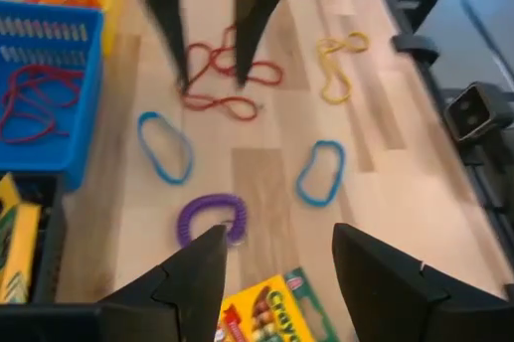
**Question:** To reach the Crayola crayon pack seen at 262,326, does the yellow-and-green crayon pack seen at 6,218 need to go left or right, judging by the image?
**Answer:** right

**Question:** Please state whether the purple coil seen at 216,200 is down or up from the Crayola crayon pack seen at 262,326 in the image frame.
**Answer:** up

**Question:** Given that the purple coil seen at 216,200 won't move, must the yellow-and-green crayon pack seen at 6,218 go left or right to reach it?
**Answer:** right

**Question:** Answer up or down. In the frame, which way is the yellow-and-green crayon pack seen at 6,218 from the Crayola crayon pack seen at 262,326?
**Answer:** up

